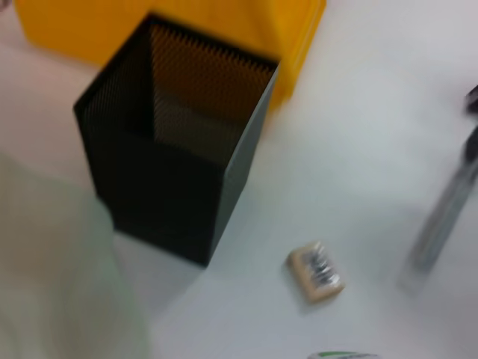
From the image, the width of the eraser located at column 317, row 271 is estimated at 24 millimetres.
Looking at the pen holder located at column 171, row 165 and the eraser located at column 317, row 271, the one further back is the eraser.
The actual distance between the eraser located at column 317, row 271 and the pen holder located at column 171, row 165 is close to 125 millimetres.
